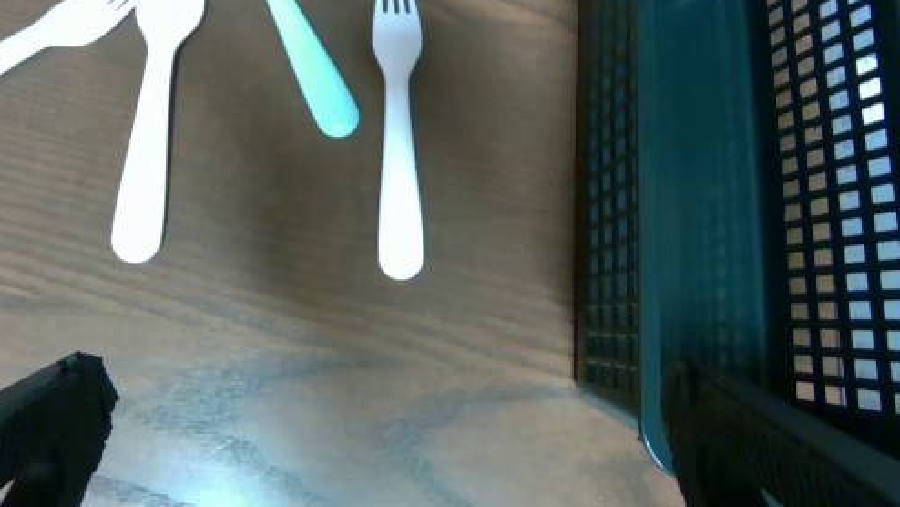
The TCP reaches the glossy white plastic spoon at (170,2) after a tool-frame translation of one hundred eight millimetres to the left, twenty millimetres up and two hundred forty-one millimetres forward.
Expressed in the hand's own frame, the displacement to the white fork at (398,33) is ten millimetres to the right, three millimetres up and two hundred forty-six millimetres forward.
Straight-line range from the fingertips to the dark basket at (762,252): two hundred ninety-six millimetres.
